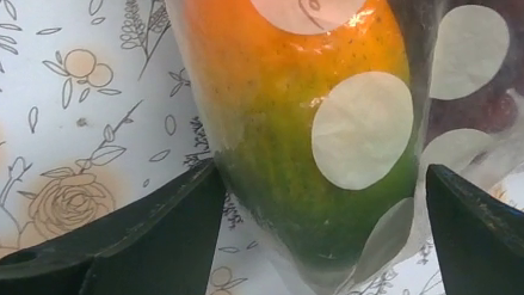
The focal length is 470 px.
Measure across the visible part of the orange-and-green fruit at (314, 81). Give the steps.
Physical size ~ 5.2 cm
Edges: (205, 118), (405, 51)
Size in the image = sqrt((405 - 205)**2 + (118 - 51)**2) = 211 px
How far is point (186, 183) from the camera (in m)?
0.12
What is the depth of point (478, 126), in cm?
15.1
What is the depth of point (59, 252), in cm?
7.6
